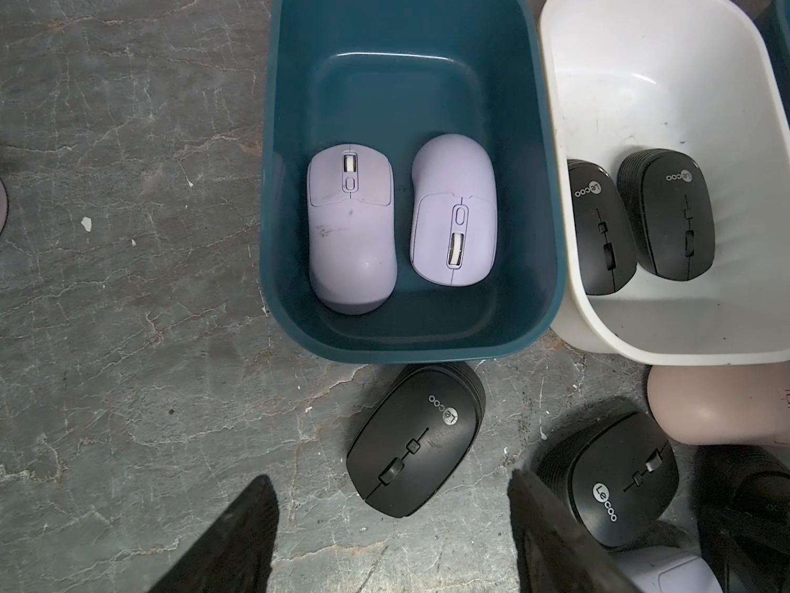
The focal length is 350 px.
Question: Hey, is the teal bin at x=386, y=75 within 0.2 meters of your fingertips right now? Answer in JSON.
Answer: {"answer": false}

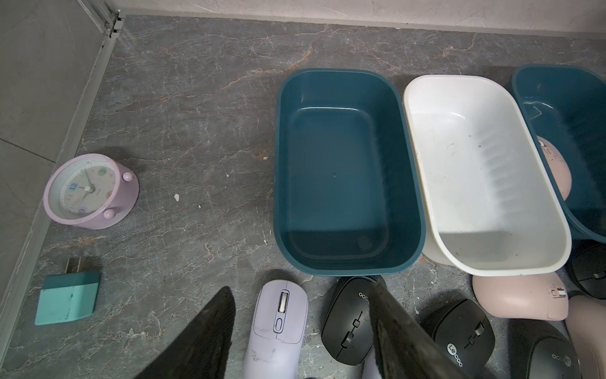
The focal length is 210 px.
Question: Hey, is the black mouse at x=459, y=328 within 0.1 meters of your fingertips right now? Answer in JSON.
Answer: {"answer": false}

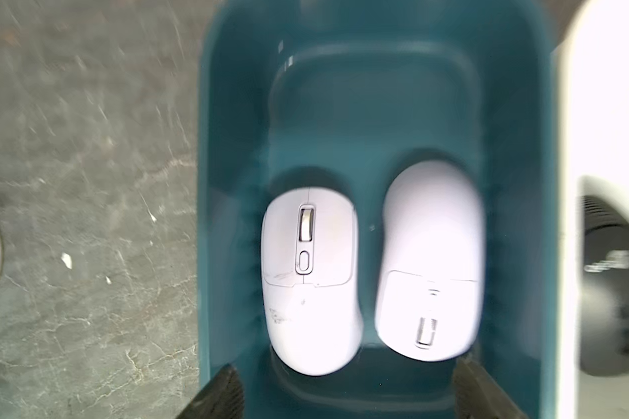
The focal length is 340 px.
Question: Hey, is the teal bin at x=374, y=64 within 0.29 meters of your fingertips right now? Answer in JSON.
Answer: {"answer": true}

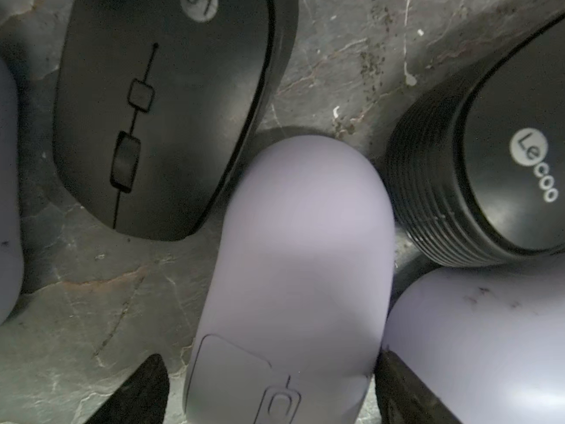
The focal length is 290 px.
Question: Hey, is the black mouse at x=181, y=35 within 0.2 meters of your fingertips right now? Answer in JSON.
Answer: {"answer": true}

